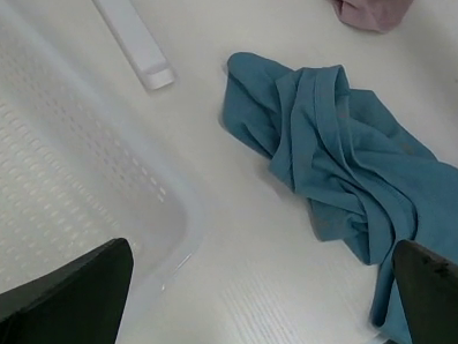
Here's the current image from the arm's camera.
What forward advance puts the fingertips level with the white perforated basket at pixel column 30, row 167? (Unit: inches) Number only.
8.1
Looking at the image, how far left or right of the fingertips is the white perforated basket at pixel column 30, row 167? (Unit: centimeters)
22.3 to the left
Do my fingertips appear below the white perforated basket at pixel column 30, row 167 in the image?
yes
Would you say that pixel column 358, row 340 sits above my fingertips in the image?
no
